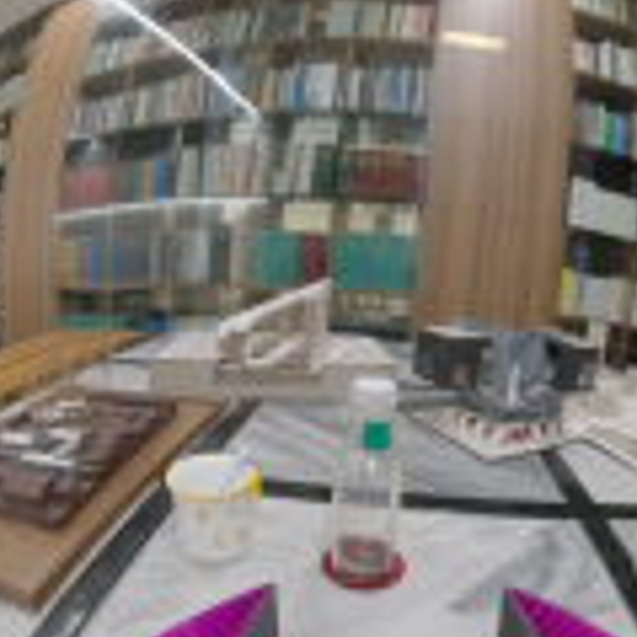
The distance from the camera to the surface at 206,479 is 50.2 centimetres.
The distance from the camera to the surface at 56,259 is 273.9 centimetres.
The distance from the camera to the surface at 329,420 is 90.3 centimetres.
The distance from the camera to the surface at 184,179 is 254.1 centimetres.
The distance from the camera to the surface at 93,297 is 278.6 centimetres.
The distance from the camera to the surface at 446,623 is 35.6 centimetres.
